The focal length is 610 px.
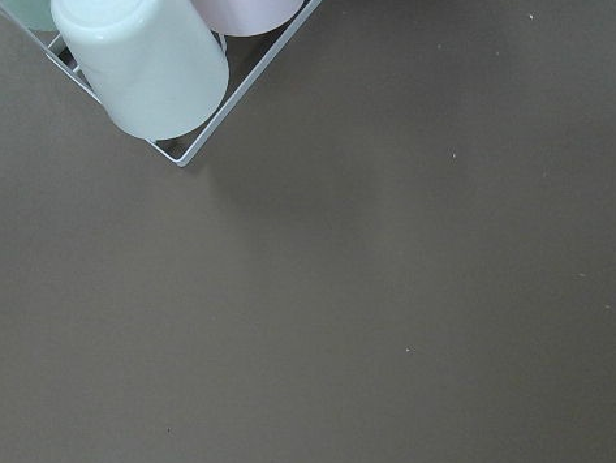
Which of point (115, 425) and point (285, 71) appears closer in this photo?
point (115, 425)

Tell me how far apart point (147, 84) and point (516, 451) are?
31.5cm

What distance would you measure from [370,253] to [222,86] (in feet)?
0.496

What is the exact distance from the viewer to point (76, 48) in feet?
0.909

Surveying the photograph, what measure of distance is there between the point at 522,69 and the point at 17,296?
1.265 ft

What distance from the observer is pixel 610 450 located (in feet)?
1.281

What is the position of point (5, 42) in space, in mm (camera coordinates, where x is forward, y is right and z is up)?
(442, -227, 142)

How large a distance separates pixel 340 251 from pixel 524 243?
0.395 feet

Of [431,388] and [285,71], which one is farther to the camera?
[285,71]

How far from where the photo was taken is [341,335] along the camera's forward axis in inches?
16.00

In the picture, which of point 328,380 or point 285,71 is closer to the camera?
point 328,380

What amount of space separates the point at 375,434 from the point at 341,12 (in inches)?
11.46

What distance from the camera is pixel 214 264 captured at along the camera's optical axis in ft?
1.363

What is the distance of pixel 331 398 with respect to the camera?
40.2 cm

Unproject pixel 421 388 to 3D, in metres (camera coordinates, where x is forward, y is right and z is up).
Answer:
(0.400, 0.074, -0.102)

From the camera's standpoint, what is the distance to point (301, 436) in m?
0.399

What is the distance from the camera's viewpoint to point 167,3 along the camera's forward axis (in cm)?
27.7

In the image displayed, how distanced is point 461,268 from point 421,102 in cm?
11.7

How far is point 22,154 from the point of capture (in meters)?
0.431

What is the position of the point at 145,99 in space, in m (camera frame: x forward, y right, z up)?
(0.307, -0.084, 0.068)

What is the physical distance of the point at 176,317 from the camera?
16.22 inches
